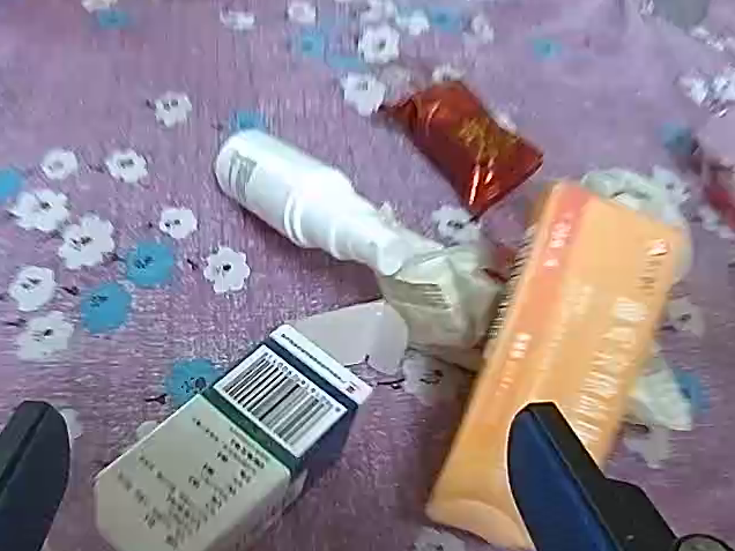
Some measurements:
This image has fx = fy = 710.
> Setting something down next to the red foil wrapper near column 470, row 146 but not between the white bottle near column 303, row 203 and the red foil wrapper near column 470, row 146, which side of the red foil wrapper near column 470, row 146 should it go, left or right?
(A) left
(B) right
B
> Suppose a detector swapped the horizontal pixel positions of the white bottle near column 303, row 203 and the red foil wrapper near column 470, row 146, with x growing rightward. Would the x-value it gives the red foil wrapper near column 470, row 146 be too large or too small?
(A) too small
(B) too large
A
